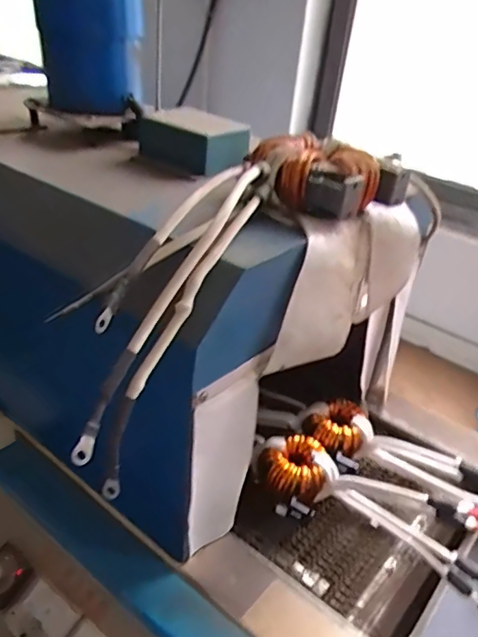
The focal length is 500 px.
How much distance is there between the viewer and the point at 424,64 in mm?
1457

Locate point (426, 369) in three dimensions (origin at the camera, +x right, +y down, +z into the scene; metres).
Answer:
(0.481, 0.136, 1.269)

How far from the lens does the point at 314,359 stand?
1.494 feet

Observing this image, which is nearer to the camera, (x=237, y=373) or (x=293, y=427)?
(x=237, y=373)

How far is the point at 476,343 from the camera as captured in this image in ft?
4.035

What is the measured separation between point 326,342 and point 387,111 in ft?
4.071

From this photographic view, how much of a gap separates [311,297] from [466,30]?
4.446ft

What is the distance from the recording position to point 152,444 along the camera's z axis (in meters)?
0.653

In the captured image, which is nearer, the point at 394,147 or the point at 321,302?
the point at 321,302

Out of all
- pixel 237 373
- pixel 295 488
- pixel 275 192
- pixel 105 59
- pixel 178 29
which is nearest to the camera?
pixel 237 373

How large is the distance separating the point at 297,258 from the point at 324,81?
1.202 m

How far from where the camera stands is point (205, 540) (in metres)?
0.501

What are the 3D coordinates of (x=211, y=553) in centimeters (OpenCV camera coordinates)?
(-2.8, 24.7, 50.1)

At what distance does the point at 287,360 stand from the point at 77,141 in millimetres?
369

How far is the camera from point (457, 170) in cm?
155.0

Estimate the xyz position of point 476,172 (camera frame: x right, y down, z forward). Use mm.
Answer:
(703, -422, 1542)

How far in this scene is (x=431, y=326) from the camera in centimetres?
127.5

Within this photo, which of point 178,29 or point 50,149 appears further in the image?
point 178,29

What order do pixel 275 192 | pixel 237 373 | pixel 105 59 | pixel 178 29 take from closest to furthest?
pixel 237 373, pixel 275 192, pixel 105 59, pixel 178 29

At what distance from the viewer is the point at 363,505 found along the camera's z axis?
1.957 ft

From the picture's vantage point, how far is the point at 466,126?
1.513 metres

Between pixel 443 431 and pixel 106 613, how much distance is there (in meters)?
0.505

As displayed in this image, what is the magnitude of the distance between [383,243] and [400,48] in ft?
3.780
